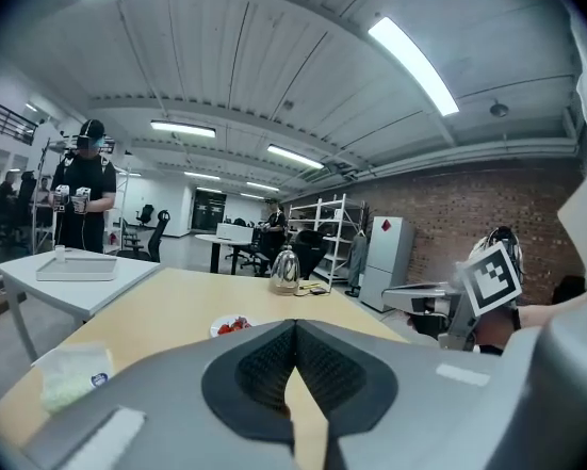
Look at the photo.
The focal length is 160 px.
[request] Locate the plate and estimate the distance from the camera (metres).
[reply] (x=216, y=328), 0.38 meters
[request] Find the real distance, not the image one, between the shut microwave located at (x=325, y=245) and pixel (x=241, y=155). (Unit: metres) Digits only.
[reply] Not in view.
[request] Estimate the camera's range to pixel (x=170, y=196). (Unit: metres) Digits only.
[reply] 4.65
